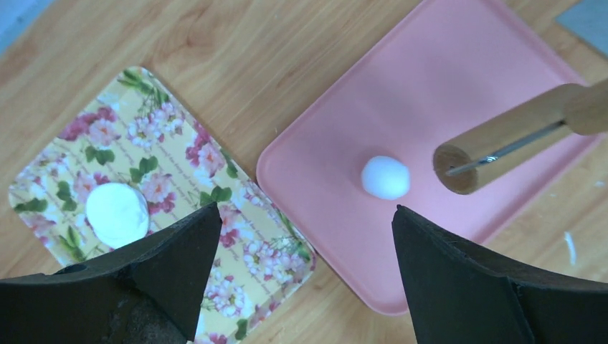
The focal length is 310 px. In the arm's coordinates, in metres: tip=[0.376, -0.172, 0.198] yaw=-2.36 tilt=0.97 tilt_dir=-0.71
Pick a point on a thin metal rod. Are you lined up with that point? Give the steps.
Thin metal rod: pixel (510, 148)
Spot straight below the gripper: (325, 203)
Gap right in the picture ≈ 0.095 m
Gap up in the picture ≈ 0.031 m
Picture right, in the arm's axes = (cos(yaw), sin(yaw)) = (cos(-2.36), sin(-2.36)) = (-0.710, -0.704)
Picture up, in the arm's axes = (-sin(yaw), cos(yaw)) = (0.704, -0.710)
Move = gap right * picture right + gap up * picture up = 0.095 * (-0.710, -0.704) + 0.031 * (0.704, -0.710) = (-0.046, -0.089) m
New position = tip + move = (0.376, -0.172) + (-0.046, -0.089) = (0.330, -0.261) m
Length of the move = sqrt((-0.046)^2 + (-0.089)^2) = 0.100 m
Lined up (within 0.02 m)? 0.100 >= 0.02, so no
